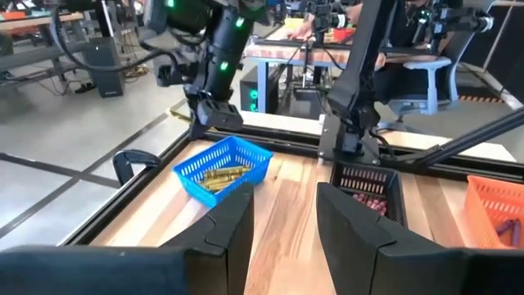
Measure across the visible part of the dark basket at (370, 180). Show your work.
Actual size ≈ 12.5 cm
Edges: (336, 164), (403, 200)
Size in the image = sqrt((403 - 336)^2 + (200 - 164)^2) = 76 px
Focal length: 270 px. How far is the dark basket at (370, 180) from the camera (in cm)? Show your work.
Depth = focal length * actual size / size in the image = 270 * 12.5 / 76 = 44.4 cm
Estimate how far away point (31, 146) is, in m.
2.247
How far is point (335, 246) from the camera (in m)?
0.082
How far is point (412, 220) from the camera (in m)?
0.436
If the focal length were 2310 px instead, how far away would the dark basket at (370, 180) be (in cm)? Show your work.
Depth = focal length * actual size / size in the image = 2310 * 12.5 / 76 = 379.9 cm
